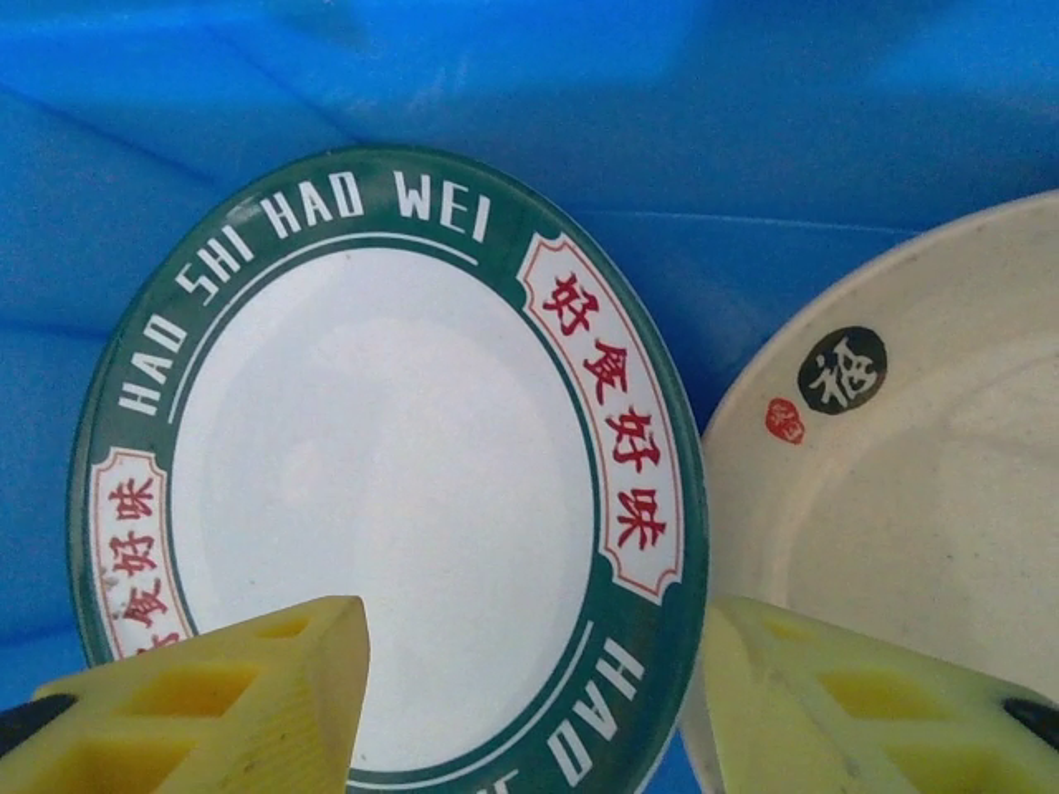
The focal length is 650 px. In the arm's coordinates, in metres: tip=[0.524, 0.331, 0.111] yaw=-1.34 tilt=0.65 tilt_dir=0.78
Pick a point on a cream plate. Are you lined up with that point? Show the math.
Cream plate: pixel (927, 497)
Where the gripper would land if lowered vertically: (634, 560)
Error right in the picture ≈ 0.060 m
Error up in the picture ≈ 0.017 m
Picture right, in the arm's axes = (cos(yaw), sin(yaw)) = (cos(-1.34), sin(-1.34)) = (0.229, -0.973)
Picture up, in the arm's axes = (-sin(yaw), cos(yaw)) = (0.973, 0.229)
Move = error right * picture right + error up * picture up = 0.060 * (0.229, -0.973) + 0.017 * (0.973, 0.229) = (0.030, -0.054) m
New position = tip + move = (0.524, 0.331) + (0.030, -0.054) = (0.554, 0.277) m
Distance to move = sqrt(0.030^2 + (-0.054)^2) = 0.062 m
Lined up (within 0.02 m)? 0.062 >= 0.02, so no
